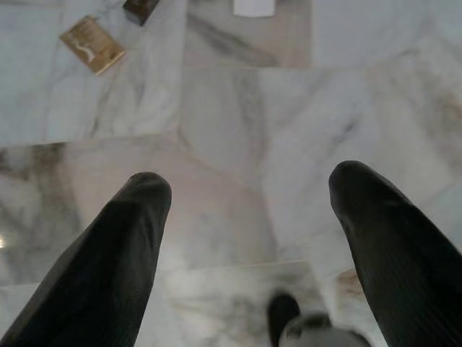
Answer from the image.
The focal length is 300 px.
Q1. Let's figure out how wide the tan packet is. In meters, please.
A1. 0.087 meters

Q2. what depth is the tan packet at
In meters, please.
A2. 0.709 meters

